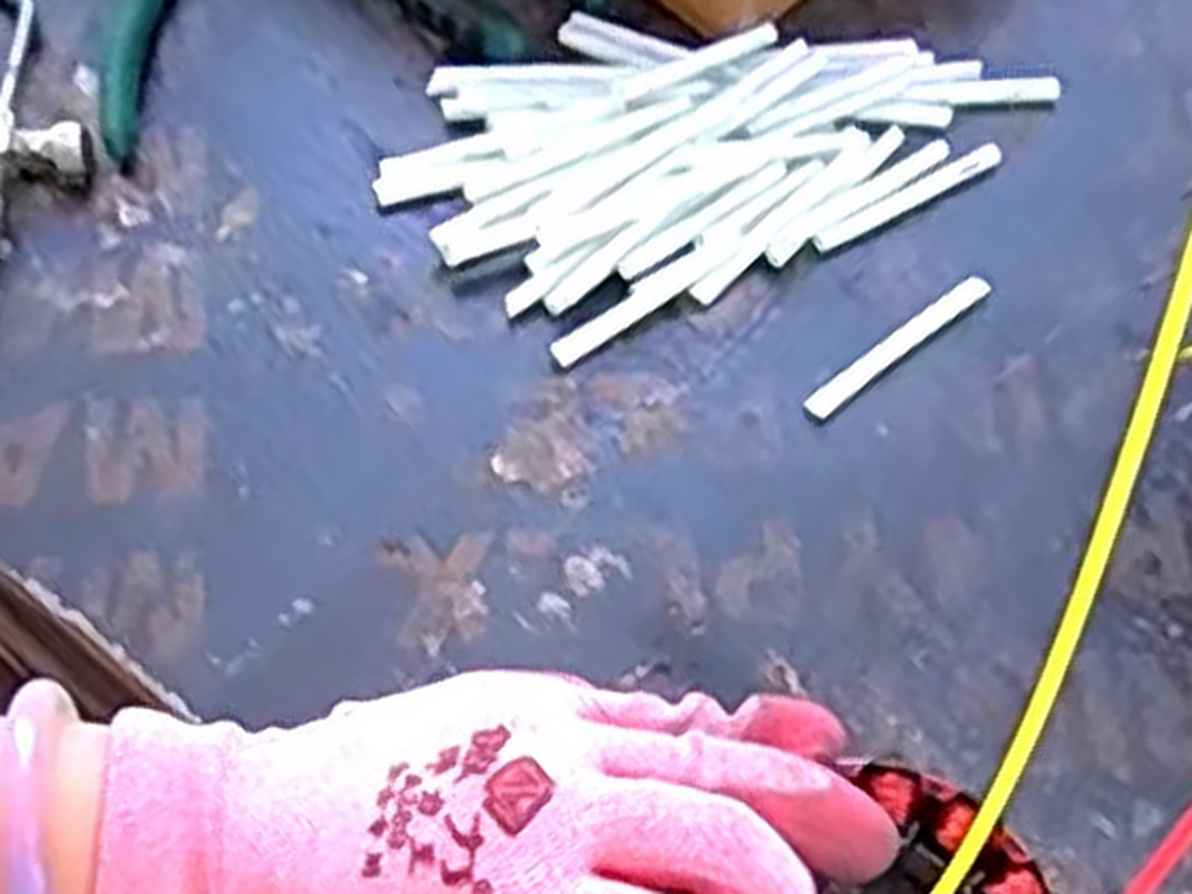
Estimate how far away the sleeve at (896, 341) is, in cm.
42.6
